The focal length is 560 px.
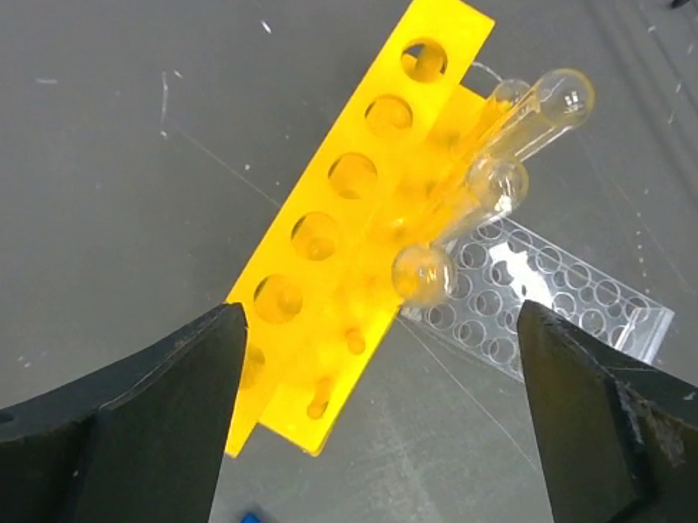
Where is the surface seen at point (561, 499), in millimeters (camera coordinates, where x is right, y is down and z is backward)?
(43, 48, -112)

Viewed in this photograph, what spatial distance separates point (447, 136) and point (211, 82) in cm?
14.9

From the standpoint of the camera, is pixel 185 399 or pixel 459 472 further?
pixel 459 472

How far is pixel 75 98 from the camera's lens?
1.123 feet

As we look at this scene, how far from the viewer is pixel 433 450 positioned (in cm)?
33.0

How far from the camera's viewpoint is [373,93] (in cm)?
25.2

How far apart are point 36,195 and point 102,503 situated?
30.8 cm

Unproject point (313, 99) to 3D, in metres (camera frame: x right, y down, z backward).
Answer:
(-0.022, -0.100, -0.345)

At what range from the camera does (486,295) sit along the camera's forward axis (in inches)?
12.59

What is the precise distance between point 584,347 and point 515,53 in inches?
11.54

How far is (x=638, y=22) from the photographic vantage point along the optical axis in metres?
0.353

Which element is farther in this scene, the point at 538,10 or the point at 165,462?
the point at 538,10

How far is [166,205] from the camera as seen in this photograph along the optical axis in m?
0.338

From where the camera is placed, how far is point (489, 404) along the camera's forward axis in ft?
1.091

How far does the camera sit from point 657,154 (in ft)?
1.138

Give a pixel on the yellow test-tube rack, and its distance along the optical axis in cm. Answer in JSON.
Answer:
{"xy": [340, 245], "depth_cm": 24.8}

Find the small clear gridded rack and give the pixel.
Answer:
(562, 305)

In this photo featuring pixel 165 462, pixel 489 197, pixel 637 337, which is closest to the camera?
pixel 165 462

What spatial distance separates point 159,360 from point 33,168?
28.9cm
